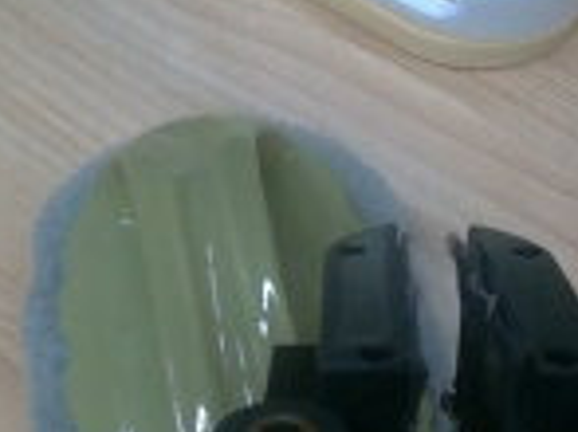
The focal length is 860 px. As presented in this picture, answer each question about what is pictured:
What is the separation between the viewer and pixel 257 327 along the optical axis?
143mm

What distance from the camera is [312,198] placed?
0.168 meters

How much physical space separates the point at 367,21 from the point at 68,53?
0.262ft

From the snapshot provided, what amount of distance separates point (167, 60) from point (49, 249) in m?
0.074

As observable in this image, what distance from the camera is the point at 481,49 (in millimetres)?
218

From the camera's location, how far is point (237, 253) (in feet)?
0.502

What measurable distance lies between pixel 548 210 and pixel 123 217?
0.331 ft

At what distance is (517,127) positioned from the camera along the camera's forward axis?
0.215 m

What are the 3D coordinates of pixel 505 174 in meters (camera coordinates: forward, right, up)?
(0.208, 0.053, 0.010)

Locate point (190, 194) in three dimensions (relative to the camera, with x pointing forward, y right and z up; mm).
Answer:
(161, -18, 4)

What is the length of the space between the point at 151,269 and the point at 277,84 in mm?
84

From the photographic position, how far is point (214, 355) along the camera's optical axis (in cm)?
14.3

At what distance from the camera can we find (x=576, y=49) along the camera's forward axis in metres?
0.228

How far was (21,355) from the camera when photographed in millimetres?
188

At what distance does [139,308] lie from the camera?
0.156 metres

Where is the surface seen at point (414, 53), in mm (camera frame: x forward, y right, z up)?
(227, 34, 43)
